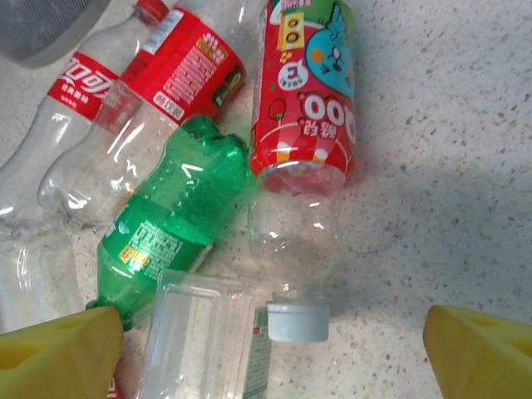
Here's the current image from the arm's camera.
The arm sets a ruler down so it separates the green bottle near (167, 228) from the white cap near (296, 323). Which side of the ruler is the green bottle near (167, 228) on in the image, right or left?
left
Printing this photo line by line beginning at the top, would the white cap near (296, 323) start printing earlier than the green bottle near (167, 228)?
no
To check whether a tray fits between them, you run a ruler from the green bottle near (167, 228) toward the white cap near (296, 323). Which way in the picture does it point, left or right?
right
